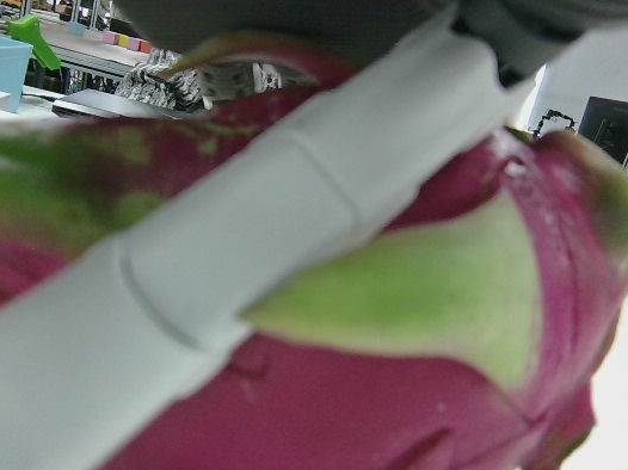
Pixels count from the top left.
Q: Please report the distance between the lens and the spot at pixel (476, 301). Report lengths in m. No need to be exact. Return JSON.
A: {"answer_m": 0.08}
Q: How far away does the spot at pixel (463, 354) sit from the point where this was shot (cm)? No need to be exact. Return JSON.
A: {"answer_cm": 8}
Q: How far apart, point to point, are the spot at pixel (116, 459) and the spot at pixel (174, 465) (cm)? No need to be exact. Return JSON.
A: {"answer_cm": 1}
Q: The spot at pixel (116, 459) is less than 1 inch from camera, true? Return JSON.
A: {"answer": false}
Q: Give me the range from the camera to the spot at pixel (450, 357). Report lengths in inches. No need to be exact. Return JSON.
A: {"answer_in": 3}
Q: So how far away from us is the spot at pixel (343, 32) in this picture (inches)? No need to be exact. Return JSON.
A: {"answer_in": 4}
